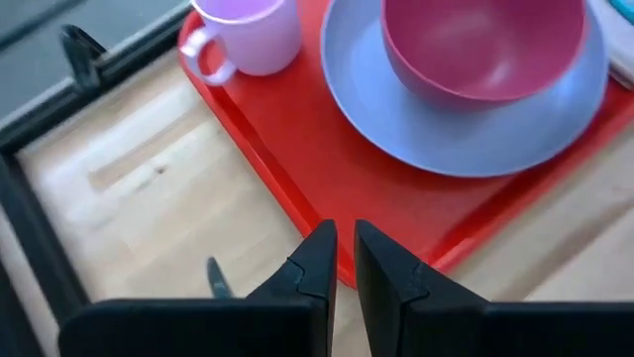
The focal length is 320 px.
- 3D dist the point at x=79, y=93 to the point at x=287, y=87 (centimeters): 21.0
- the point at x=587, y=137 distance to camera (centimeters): 27.9
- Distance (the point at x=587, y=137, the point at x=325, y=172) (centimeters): 23.4
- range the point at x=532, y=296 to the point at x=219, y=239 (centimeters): 28.0
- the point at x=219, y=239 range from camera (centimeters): 29.9
